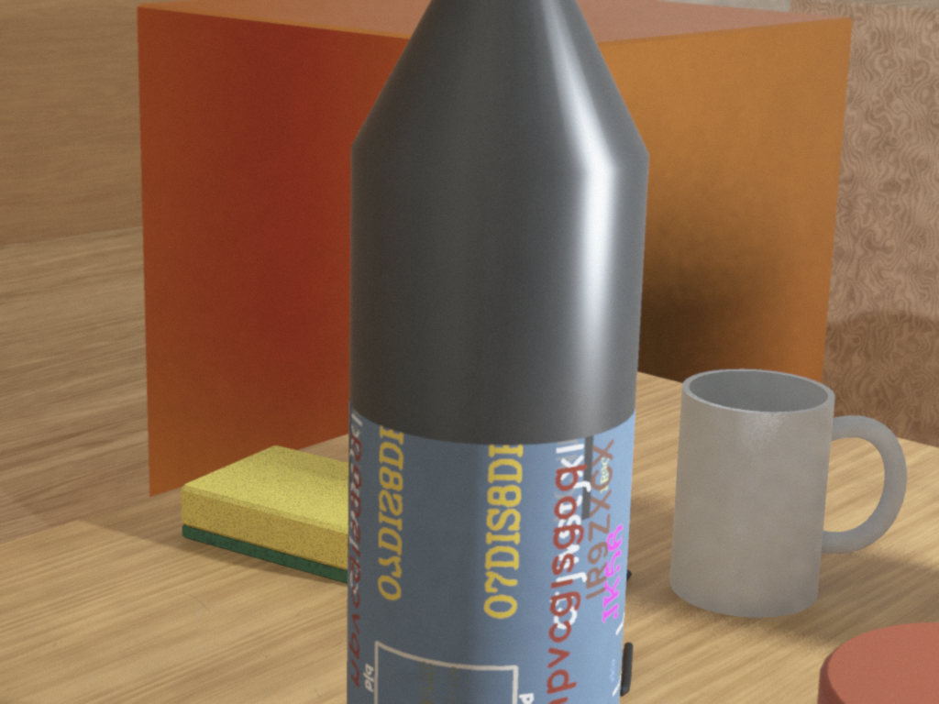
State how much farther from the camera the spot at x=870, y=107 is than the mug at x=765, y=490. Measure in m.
2.01 m
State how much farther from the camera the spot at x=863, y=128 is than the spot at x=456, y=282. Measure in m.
2.28 m
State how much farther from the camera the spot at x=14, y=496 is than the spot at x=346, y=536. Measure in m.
1.79 m
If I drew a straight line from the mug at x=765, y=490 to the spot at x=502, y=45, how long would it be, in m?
0.32 m
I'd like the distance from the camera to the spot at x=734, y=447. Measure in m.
0.74 m
